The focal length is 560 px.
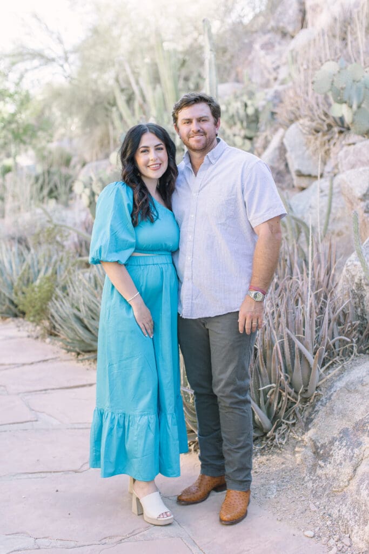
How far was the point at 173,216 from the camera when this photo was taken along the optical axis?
264 cm

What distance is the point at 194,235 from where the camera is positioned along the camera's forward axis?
99.3 inches

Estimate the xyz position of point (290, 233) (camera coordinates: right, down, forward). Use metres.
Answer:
(0.86, -0.35, 4.51)

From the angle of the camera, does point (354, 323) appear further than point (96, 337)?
No

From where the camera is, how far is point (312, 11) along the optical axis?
1256 centimetres

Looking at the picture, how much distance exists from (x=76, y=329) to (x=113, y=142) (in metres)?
11.8

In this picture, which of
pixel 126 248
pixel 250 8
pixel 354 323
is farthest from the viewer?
pixel 250 8

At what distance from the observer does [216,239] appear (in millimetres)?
2488

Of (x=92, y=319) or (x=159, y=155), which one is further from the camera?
(x=92, y=319)

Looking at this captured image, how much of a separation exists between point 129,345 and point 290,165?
5.75 meters

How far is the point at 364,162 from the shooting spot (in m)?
6.00

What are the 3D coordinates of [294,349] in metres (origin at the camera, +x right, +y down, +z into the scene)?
(0.61, 0.41, 3.13)

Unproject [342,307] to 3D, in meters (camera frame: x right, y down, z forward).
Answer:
(0.92, 0.18, 3.27)

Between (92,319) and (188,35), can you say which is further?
(188,35)

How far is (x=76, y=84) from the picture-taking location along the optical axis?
16.4 m

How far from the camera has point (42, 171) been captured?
13773 millimetres

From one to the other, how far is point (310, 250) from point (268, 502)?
52.9 inches

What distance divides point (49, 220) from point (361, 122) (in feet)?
12.2

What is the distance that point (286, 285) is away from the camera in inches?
140

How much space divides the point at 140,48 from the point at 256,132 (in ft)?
16.3

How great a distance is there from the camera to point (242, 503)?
2500 millimetres

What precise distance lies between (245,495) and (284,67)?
1172 cm

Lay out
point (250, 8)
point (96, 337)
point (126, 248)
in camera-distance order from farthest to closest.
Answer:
point (250, 8)
point (96, 337)
point (126, 248)
